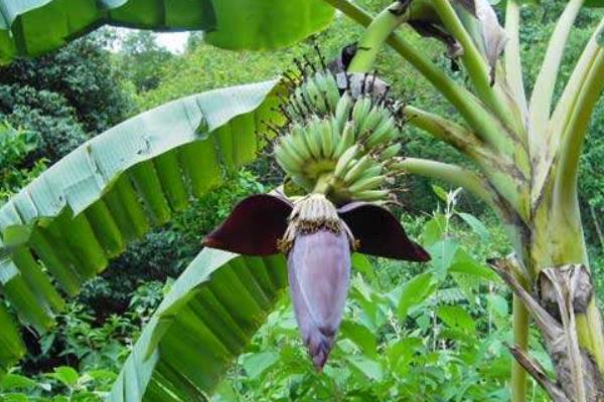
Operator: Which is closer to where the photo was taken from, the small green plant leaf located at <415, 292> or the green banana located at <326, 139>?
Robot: The closer one is the green banana.
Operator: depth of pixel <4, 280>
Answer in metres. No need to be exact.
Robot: About 3.45 m.
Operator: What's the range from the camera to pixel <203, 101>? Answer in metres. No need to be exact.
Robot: 3.46 m from the camera.
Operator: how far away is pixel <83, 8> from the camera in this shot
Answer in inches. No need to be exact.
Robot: It's 128 in away.
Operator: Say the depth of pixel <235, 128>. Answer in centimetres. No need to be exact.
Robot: 357 cm, roughly.
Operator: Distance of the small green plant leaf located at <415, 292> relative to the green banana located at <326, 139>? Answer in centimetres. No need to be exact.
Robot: I get 104 cm.
